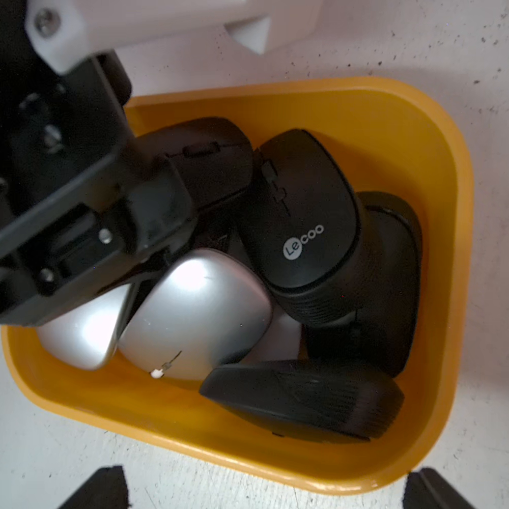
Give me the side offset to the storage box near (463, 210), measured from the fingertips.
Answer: For the storage box near (463, 210): 2.8 in to the right.
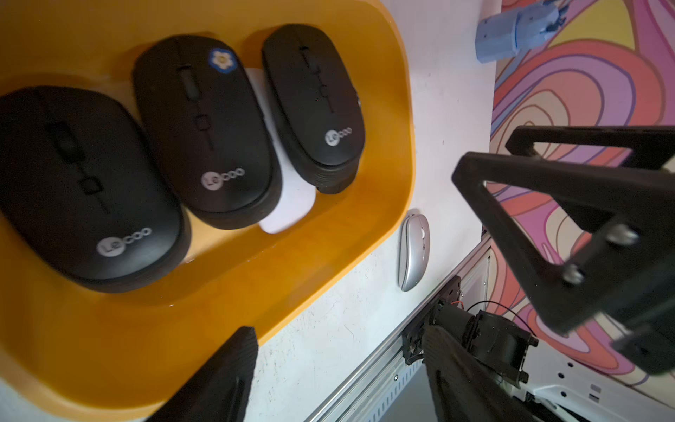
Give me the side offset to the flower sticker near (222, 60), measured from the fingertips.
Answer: For the flower sticker near (222, 60): 2.4 in to the left.
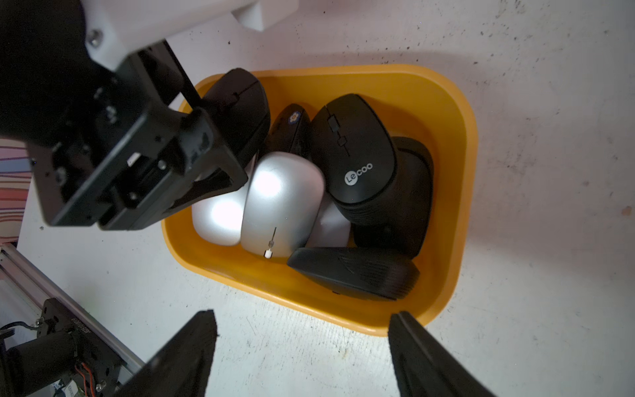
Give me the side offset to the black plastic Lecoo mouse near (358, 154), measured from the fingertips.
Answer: For the black plastic Lecoo mouse near (358, 154): 1.4 in to the right.
